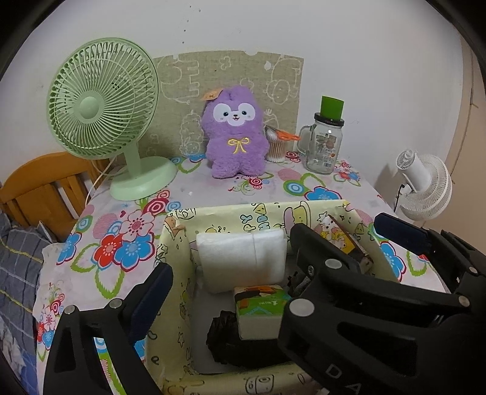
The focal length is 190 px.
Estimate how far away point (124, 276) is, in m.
0.21
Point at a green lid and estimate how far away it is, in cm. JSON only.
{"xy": [332, 108], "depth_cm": 33.1}
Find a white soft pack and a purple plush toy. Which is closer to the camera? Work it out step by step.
White soft pack: pixel (241, 258), depth ≈ 17.9 cm
Purple plush toy: pixel (234, 137), depth ≈ 36.1 cm
Comparison: 17.9 < 36.1
Answer: white soft pack
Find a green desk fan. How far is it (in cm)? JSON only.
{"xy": [103, 103], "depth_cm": 17.8}
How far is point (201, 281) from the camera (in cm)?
21.0
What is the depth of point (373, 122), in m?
0.49
